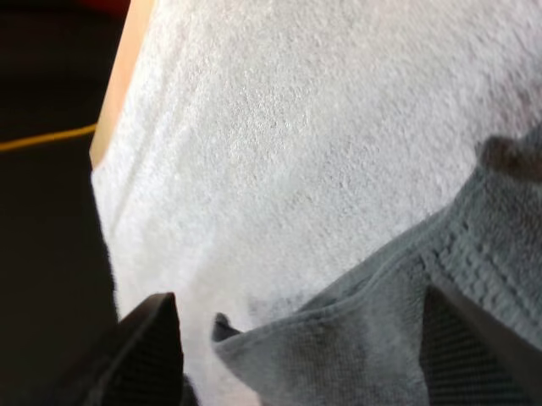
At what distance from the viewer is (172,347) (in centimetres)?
10.7

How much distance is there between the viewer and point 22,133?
1077mm

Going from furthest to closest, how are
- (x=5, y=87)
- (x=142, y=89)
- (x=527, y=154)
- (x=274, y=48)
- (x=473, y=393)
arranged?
(x=5, y=87), (x=142, y=89), (x=274, y=48), (x=527, y=154), (x=473, y=393)

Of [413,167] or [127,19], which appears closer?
[413,167]

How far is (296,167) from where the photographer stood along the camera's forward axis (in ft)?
0.919

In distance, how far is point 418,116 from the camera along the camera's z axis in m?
0.202

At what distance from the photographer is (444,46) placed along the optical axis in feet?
0.621

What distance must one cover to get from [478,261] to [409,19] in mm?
97

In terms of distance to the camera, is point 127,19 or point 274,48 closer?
point 274,48

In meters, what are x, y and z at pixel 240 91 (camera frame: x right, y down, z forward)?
(-0.023, -0.077, 0.332)

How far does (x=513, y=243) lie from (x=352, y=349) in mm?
104

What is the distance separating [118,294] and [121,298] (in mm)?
11

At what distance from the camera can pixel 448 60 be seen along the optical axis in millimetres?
188

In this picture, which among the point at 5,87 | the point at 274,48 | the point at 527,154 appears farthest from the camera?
the point at 5,87

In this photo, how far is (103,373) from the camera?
77mm

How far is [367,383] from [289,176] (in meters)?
0.116

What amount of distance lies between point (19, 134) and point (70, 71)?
18.4 centimetres

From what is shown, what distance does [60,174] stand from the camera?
101.0cm

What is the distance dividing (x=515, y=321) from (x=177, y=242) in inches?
13.07

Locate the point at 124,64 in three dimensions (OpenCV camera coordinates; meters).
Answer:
(-0.169, -0.161, 0.573)

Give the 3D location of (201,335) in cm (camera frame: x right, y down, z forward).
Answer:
(-6.1, 10.1, 41.9)

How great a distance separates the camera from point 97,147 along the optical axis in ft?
2.386

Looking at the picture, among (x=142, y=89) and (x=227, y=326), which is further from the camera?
(x=142, y=89)
